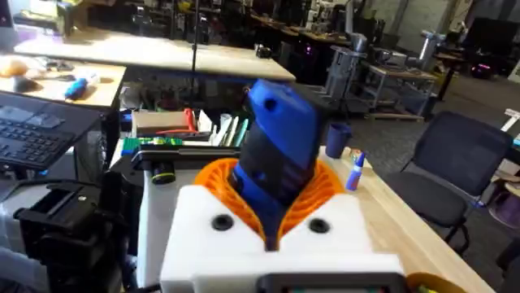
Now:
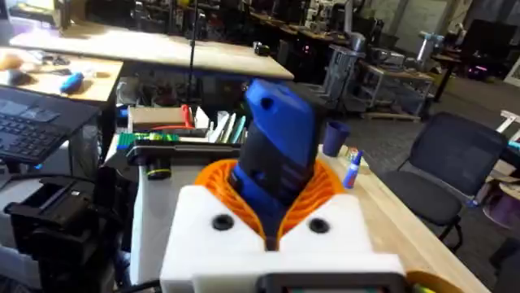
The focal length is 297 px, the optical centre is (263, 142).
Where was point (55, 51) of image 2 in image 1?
[59, 57]
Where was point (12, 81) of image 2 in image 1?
[17, 88]
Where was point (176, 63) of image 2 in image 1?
[178, 66]
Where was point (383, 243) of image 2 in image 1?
[386, 244]
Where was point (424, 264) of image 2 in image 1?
[430, 266]
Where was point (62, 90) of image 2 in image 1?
[66, 96]
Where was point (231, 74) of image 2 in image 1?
[233, 77]
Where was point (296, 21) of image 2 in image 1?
[297, 23]
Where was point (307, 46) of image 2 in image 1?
[309, 48]
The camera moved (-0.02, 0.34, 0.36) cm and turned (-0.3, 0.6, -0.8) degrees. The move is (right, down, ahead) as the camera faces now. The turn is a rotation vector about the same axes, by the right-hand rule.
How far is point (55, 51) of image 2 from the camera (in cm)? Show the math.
Same point in image 1: (59, 57)
Lens distortion: small
Without the rotation = (59, 57) rotated by (0.3, -0.6, 0.8) degrees = (55, 52)
Shift in y = 52 − 51 = 1 px, too small to triangulate
Depth by eye ≈ 171.2 cm
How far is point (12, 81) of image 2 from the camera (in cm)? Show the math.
Same point in image 1: (17, 88)
Lens distortion: small
Without the rotation = (17, 88) rotated by (0.3, -0.6, 0.8) degrees = (12, 82)
Shift in y = 82 − 81 = 1 px, too small to triangulate
Depth by eye ≈ 117.9 cm
